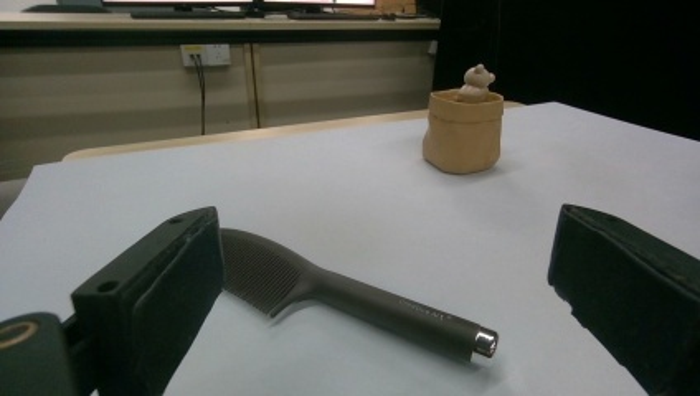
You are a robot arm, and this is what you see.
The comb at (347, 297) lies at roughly 8.3 inches from the camera.
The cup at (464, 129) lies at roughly 14.2 inches from the camera.
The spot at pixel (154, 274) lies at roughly 2.5 inches from the camera.
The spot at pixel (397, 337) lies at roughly 8.0 inches from the camera.
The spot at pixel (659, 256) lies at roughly 2.7 inches from the camera.
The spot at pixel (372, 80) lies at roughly 67.5 inches from the camera.
